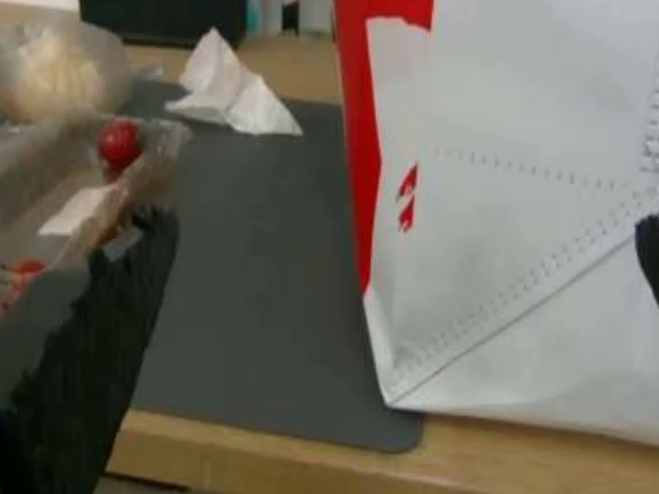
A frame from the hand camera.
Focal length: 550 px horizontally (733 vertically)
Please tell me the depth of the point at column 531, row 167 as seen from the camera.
21.6 cm
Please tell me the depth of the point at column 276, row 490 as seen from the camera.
25.8 cm
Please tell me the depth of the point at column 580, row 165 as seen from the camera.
21.1 cm
